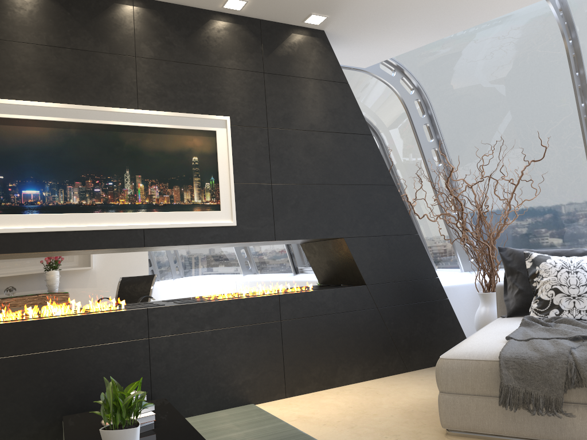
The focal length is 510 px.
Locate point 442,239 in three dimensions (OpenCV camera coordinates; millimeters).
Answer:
(1717, 228, 5867)

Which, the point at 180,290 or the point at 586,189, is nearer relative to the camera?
the point at 180,290

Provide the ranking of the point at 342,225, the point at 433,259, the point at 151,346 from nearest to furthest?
the point at 151,346, the point at 342,225, the point at 433,259

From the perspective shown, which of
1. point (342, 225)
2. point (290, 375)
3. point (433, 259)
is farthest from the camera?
point (433, 259)

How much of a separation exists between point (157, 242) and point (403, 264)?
210 cm

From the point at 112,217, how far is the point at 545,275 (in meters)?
3.04

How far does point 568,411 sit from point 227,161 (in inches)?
101

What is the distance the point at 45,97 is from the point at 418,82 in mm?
4092

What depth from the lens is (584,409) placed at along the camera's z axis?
2.40 m

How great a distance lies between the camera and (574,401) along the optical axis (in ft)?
7.97

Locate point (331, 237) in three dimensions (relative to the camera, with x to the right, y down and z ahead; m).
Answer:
(0.30, 0.14, 4.06)

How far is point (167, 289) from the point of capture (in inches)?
149

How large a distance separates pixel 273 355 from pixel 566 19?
4.01 m

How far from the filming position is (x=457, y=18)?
4.21 metres

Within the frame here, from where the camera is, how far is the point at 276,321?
12.3 feet

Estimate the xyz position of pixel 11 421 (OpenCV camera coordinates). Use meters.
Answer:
(-1.62, 1.16, 2.91)

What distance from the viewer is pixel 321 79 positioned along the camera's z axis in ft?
13.7

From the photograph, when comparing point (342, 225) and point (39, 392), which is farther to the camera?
point (342, 225)

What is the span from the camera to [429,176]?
18.7 feet

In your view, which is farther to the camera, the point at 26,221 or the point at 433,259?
the point at 433,259

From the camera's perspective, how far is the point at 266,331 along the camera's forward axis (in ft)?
12.2

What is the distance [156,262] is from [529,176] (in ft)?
13.1

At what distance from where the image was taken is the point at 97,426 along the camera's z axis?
2715mm
